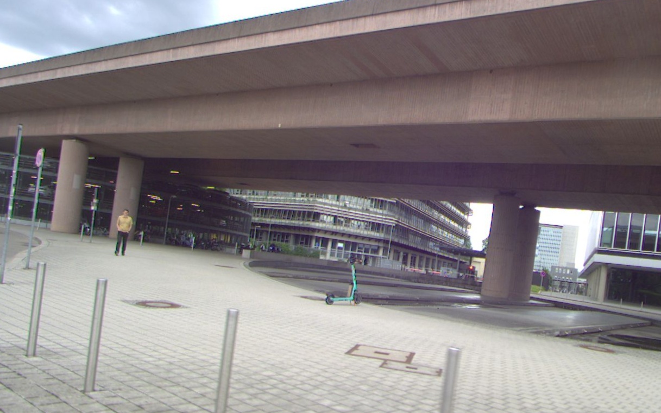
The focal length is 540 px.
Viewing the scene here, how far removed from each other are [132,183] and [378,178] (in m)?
22.6

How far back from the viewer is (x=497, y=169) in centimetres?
3858

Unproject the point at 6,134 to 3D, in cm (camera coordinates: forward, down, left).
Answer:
(5693, -633, 3036)

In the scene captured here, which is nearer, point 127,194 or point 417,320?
point 417,320

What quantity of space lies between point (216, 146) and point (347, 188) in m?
14.1

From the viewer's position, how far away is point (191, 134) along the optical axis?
1496 inches

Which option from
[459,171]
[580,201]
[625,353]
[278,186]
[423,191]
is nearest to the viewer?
[625,353]

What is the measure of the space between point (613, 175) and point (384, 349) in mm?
30920

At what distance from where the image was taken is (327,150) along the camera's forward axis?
34.8 m

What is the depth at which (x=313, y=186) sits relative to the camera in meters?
53.8

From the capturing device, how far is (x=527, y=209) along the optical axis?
41.4 meters

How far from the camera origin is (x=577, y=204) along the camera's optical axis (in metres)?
38.8

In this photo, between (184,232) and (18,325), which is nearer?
(18,325)

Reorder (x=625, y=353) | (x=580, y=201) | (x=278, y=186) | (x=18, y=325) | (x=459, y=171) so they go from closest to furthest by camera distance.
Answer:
(x=18, y=325) → (x=625, y=353) → (x=580, y=201) → (x=459, y=171) → (x=278, y=186)

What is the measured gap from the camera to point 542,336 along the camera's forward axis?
12571 millimetres

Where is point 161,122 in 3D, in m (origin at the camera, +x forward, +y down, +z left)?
(39.56, -5.39, 11.37)

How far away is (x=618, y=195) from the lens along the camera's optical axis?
33.1 meters

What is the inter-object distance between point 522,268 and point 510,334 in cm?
3083

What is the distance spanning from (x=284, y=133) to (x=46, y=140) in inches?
1207

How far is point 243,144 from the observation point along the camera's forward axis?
3810 cm

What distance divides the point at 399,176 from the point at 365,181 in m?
3.48

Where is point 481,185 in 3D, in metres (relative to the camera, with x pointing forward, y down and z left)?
(39.18, -1.51, -11.27)

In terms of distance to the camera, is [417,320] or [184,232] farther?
[184,232]
